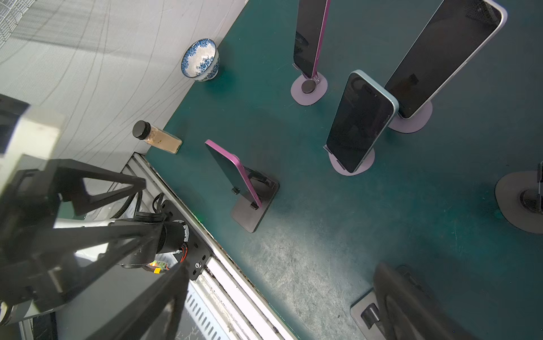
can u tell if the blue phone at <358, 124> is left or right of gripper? right
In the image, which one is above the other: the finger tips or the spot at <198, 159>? the spot at <198, 159>
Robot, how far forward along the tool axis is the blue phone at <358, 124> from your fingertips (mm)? approximately 194mm
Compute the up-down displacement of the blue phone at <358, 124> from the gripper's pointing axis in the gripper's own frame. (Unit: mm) up: 19mm
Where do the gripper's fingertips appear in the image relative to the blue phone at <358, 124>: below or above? below
